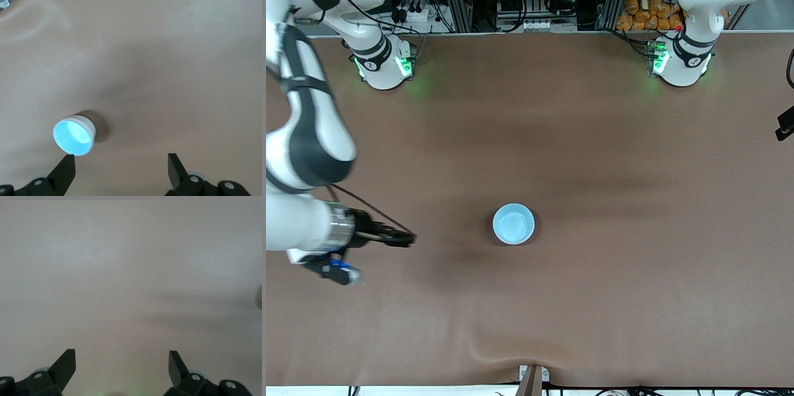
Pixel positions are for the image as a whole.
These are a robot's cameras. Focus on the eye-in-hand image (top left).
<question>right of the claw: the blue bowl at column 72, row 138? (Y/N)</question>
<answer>N</answer>
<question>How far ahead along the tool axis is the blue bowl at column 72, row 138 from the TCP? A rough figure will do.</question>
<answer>0.34 m</answer>
